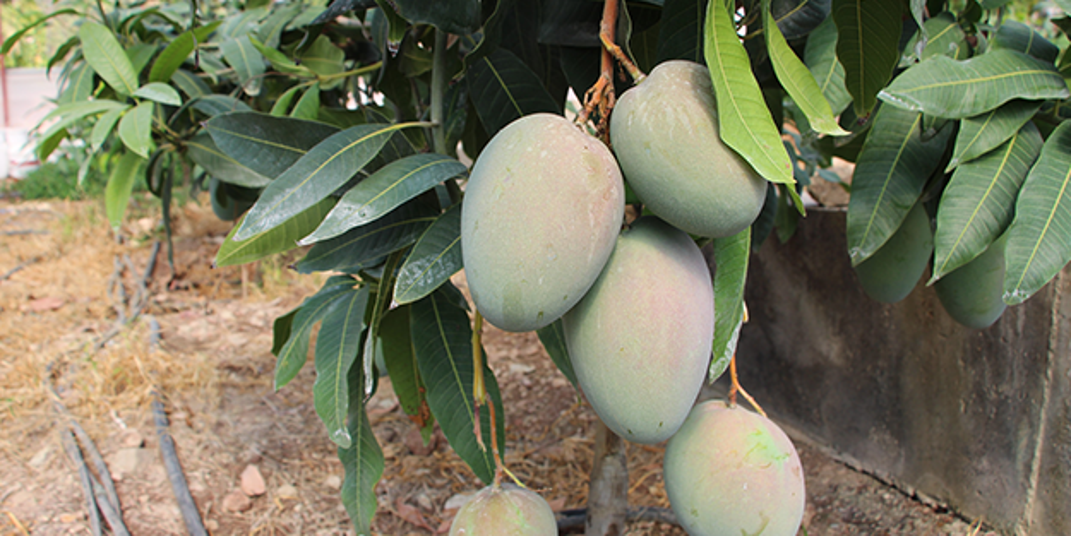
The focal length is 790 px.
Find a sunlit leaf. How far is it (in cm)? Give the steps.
Pixel: (982, 201)
Opposite edges: (931, 281), (1032, 124)
Size in the image = √((1032 - 931)² + (281 - 124)²) = 187 px
Real size ≈ 12.1 cm
Distance = focal length × real size / size in the image = 790 × 12.1 / 187 = 51.1 cm
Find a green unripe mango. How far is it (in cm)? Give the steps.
Pixel: (645, 333)
Opposite edges: (629, 439), (660, 220)
Size in the image = √((660 - 629)² + (439 - 220)²) = 221 px
Real size ≈ 11.2 cm
Distance = focal length × real size / size in the image = 790 × 11.2 / 221 = 40.0 cm
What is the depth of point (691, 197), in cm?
36.9
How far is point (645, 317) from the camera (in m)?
0.391
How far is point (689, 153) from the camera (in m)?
0.368
